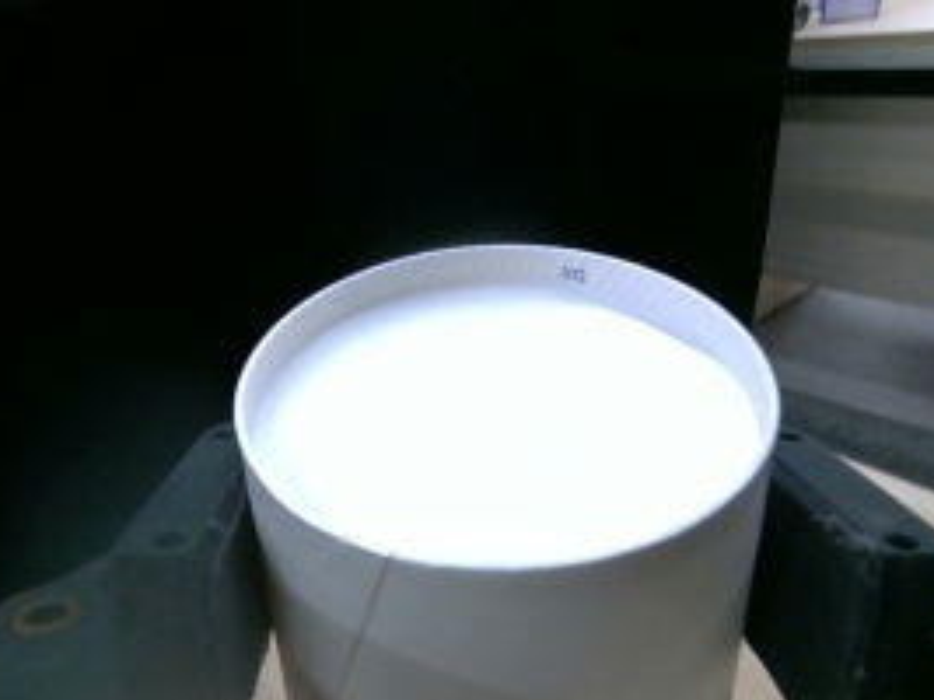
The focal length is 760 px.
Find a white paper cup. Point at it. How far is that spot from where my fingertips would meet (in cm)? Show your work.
Where the fingertips would meet: at (488, 463), depth ≈ 11.2 cm
White paper cup: at (508, 404), depth ≈ 8.1 cm
Ahead = object depth − fingertip depth = 8.1 − 11.2 = -3.1 cm
Right of the fingertips ≈ 0.0 cm
Down from the fingertips ≈ -0.8 cm
Distance = √(ahead² + right² + down²) = √((-3.1)² + 0.0² + (-0.8)²) = 3.2 cm
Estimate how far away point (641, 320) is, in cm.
9.1
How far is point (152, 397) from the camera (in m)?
0.701
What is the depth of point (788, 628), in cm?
8.4
